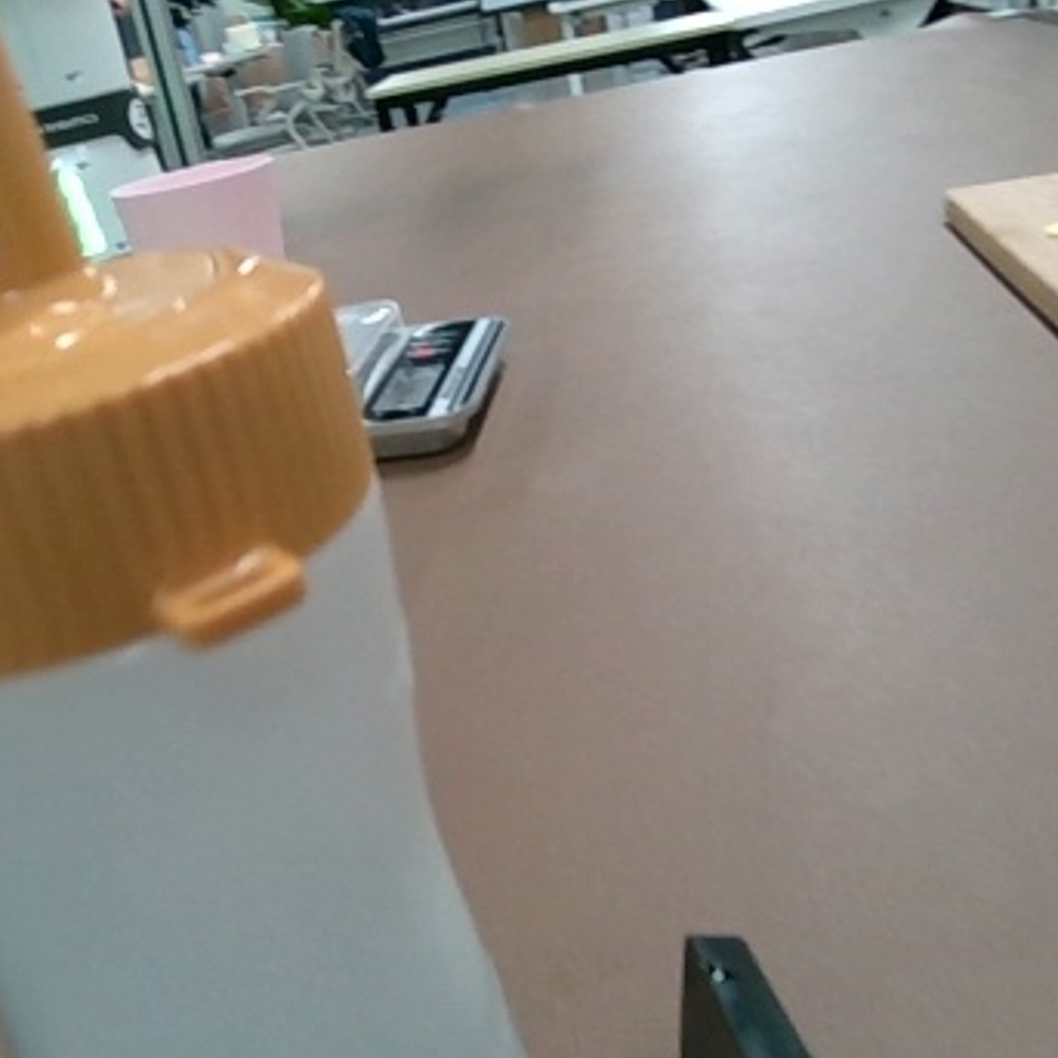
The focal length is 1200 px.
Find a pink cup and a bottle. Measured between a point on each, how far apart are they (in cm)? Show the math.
Pink cup: pixel (211, 202), depth ≈ 51.6 cm
Bottle: pixel (60, 516), depth ≈ 7.8 cm
Difference in the image plane ≈ 15.4 cm
Depth difference = 51.6 - 7.8 = 43.8 cm
Straight-line distance = sqrt(difference in the image plane^2 + depth difference^2) = sqrt(15.4^2 + 43.8^2) = 46.4 cm
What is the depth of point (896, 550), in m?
0.353
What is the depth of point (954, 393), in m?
0.451
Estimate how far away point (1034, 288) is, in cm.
51.8
